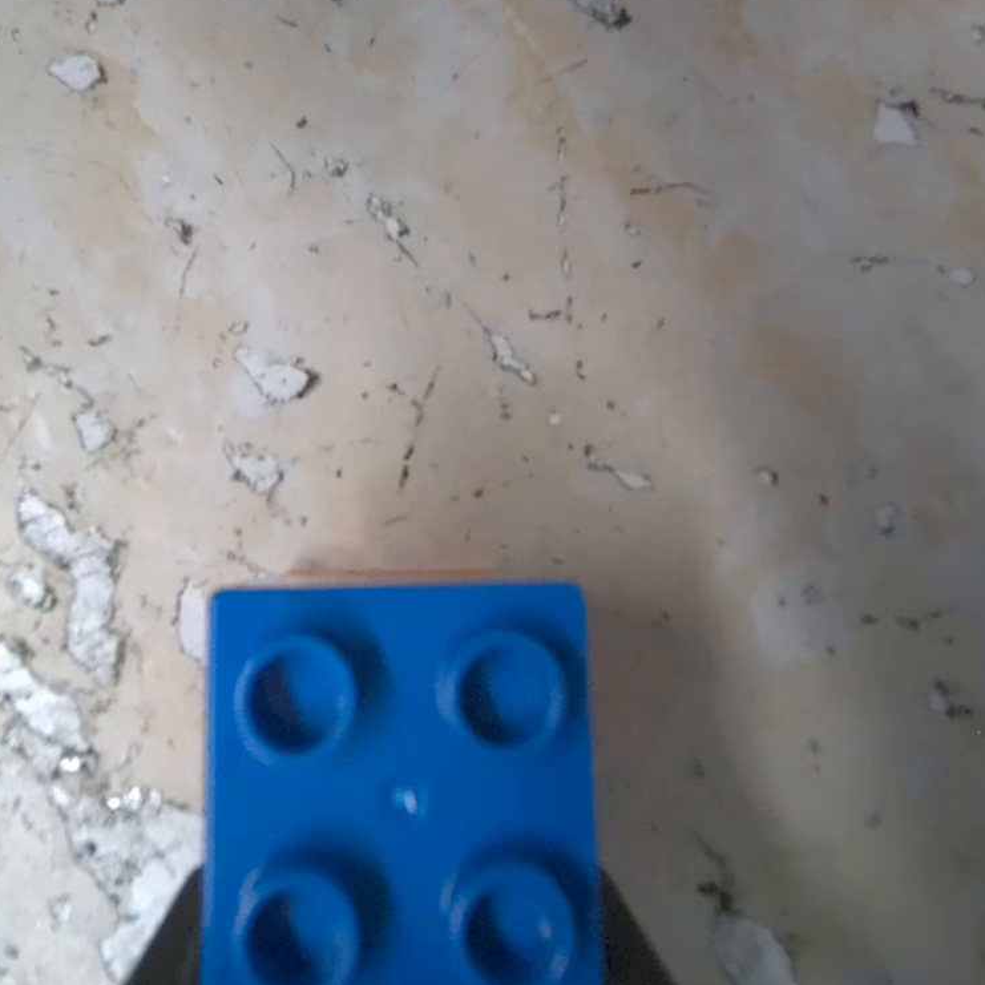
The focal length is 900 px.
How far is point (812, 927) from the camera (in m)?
0.119
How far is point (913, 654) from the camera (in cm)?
12.3
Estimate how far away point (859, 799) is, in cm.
12.1
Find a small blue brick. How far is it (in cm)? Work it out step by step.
Location: (398, 895)
Opposite edges: (209, 811), (593, 801)
Span in pixels = sqrt((593 - 209)^2 + (811 - 801)^2) = 384 px
Real span: about 2.9 cm
Depth = focal length * real span / span in pixels = 900 * 2.9 / 384 = 6.8 cm
